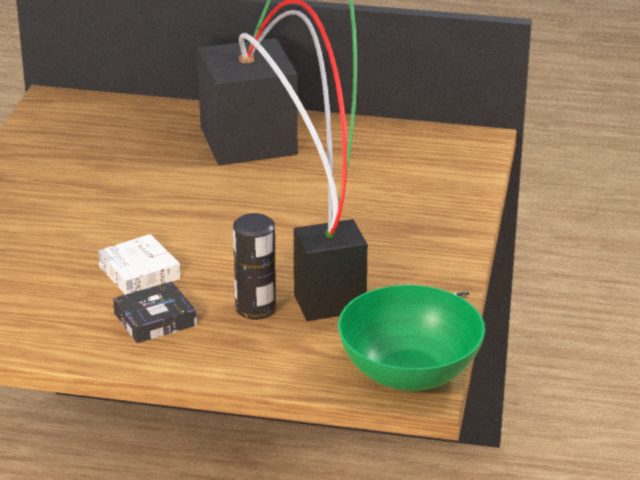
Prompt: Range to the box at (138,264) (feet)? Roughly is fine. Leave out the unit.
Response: 8

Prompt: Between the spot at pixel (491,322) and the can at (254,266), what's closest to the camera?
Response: can at (254,266)

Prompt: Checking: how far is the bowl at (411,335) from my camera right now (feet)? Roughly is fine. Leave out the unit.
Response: 7

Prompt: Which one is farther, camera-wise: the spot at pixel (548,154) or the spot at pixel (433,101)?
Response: spot at pixel (548,154)

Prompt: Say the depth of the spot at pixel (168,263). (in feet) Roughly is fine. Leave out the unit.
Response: 8

